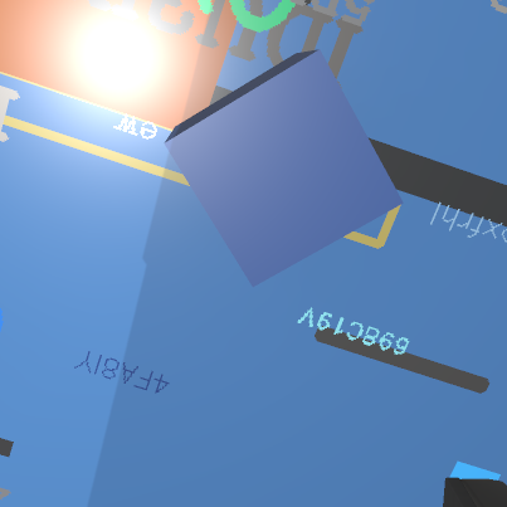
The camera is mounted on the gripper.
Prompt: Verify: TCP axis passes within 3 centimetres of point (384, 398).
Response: No

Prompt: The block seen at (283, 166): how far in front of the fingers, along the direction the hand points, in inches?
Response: The block seen at (283, 166): 0.8 inches.

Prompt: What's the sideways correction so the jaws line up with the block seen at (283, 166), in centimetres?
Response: Should be 1.2 centimetres right.

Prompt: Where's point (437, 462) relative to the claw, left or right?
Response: Point (437, 462)? right.

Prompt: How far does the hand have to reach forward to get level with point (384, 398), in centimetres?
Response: Point (384, 398): 5.1 centimetres.

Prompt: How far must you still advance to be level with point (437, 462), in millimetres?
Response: That'd be 51 millimetres.

